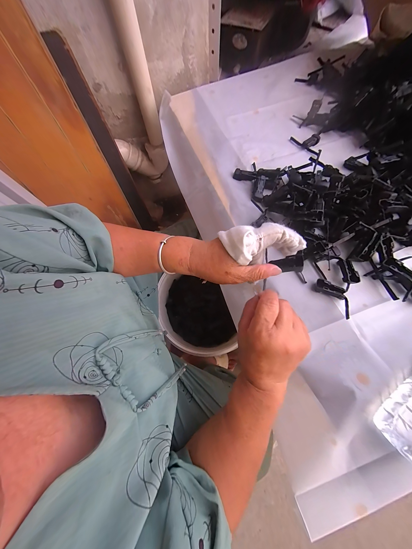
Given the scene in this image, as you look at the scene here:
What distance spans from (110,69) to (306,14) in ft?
1.96

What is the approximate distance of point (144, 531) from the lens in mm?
156

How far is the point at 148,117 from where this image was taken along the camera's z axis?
22.99 inches

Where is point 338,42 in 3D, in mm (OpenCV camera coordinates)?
(422, -740, 577)

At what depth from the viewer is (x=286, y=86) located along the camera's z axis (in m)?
0.50

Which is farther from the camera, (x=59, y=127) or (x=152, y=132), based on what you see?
(x=152, y=132)

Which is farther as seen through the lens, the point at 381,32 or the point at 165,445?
the point at 381,32

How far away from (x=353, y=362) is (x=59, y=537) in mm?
337

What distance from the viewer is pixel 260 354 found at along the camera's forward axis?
19.5 cm

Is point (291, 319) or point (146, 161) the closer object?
point (291, 319)

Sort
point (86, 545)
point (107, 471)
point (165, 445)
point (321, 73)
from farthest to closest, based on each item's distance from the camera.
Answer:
point (321, 73), point (165, 445), point (107, 471), point (86, 545)

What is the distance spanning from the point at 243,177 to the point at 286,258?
23.9 cm

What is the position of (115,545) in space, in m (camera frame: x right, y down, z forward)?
(-0.064, 0.192, 0.129)

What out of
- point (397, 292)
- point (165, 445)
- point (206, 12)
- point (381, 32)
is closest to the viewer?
point (165, 445)

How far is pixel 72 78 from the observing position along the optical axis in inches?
17.44

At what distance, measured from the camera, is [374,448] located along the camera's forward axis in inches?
8.88

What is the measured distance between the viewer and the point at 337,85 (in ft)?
1.58

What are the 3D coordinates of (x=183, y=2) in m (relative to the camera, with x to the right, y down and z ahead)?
(-0.051, -0.618, 0.412)

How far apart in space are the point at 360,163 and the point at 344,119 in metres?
0.12

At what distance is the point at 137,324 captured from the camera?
25.5 cm

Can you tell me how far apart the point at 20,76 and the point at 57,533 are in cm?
71.8

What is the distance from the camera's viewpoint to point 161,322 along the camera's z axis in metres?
0.49

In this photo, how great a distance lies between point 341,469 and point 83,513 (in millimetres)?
274
